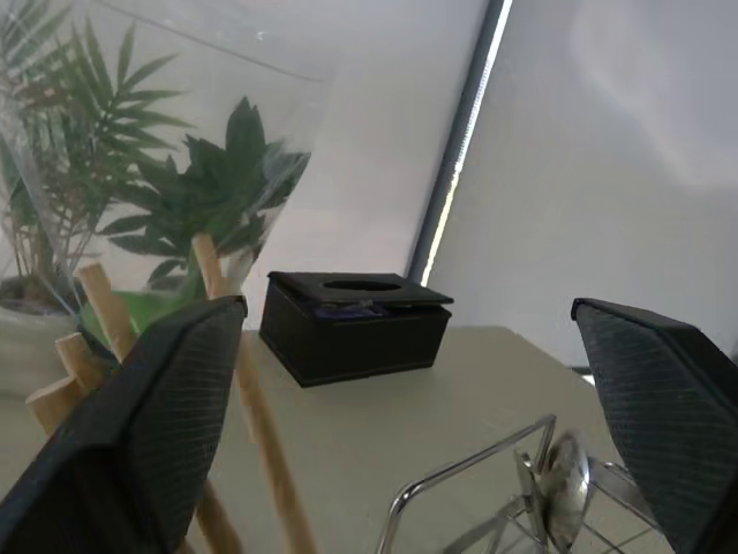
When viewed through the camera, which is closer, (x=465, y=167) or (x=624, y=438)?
(x=624, y=438)

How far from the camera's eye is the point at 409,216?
0.92 metres

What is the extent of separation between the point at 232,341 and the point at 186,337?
22 mm

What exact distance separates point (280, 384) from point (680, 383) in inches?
17.66

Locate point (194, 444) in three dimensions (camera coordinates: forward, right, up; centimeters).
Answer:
(7.3, -2.8, -2.7)

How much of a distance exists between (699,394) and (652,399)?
0.01 meters

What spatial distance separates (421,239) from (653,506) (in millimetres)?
879

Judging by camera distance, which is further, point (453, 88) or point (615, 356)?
point (453, 88)

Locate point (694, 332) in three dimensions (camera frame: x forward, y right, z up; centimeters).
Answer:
(7.5, 5.4, -0.9)

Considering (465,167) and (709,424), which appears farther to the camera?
(465,167)

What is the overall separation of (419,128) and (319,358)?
0.54m

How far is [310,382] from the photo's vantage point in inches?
19.33

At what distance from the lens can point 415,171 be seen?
883 mm

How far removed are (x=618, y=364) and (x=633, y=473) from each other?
19mm

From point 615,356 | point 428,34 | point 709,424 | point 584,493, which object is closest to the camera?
point 709,424

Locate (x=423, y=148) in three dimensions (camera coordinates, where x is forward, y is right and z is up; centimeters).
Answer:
(87.1, 10.4, 25.1)

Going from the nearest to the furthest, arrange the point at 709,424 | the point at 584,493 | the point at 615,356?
the point at 709,424 → the point at 615,356 → the point at 584,493

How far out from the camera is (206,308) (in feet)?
0.28

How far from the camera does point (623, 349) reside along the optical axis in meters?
0.08

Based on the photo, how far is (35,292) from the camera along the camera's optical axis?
1.163 feet

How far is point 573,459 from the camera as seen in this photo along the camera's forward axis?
18.5 cm

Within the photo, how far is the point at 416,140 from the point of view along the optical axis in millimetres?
858

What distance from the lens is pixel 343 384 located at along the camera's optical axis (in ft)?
1.69
